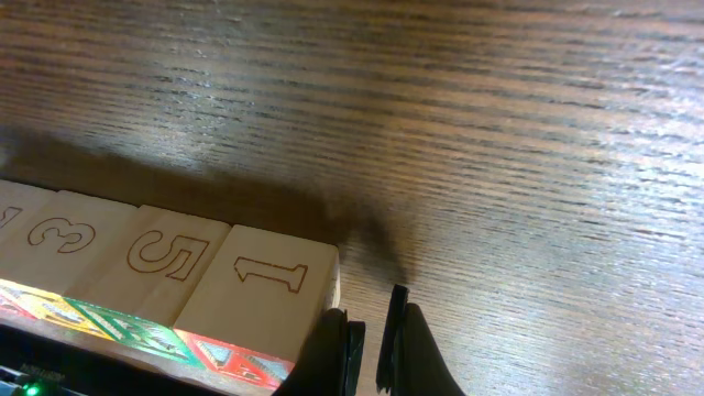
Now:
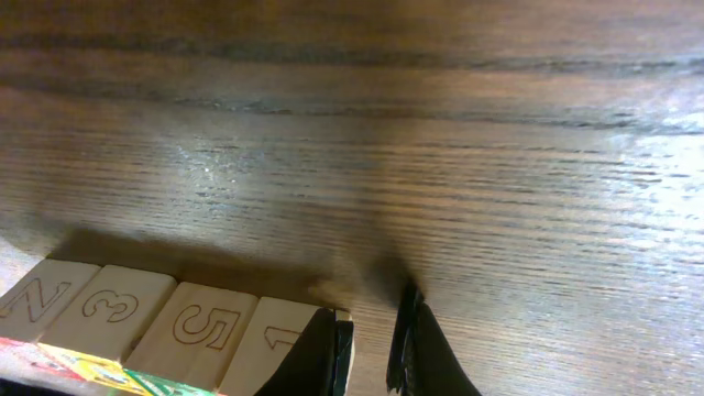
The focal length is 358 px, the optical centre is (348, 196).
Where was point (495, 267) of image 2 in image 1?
[521, 196]
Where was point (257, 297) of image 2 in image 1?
[230, 225]
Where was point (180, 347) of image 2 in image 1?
[135, 274]
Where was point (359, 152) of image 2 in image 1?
[373, 16]
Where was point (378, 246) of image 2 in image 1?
[381, 163]
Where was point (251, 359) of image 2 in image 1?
[218, 292]
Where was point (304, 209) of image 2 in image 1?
[293, 106]
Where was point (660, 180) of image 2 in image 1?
out of view
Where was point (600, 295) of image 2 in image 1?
[640, 237]
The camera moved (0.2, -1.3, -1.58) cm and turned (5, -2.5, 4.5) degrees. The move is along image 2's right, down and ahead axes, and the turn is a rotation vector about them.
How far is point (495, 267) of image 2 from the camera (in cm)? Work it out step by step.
Match in image 1: (521, 196)
Lens distortion: small
Corrected for the turn = (521, 196) rotated by (-5, 2.5, -4.5) degrees = (542, 213)
Parallax in y = 213 − 267 = -54 px
Pixels from centre = 213 − 196 = 17 px
Depth = (focal length × move down − pixels from centre × move ahead) ÷ parallax = (358 × (-1.3) − 17 × (-1.58)) ÷ (-54) = (-465.4 − (-26.86)) ÷ (-54) = -438.54 ÷ (-54) = 8.1 cm
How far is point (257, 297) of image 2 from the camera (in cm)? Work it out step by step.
Match in image 1: (230, 225)
Lens distortion: small
Corrected for the turn = (230, 225) rotated by (-5, 2.5, -4.5) degrees = (250, 265)
Parallax in y = 265 − 297 = -32 px
Pixels from centre = 265 − 196 = 69 px
Depth = (focal length × move down − pixels from centre × move ahead) ÷ parallax = (358 × (-1.3) − 69 × (-1.58)) ÷ (-32) = (-465.4 − (-109.02)) ÷ (-32) = -356.38 ÷ (-32) = 11.1 cm
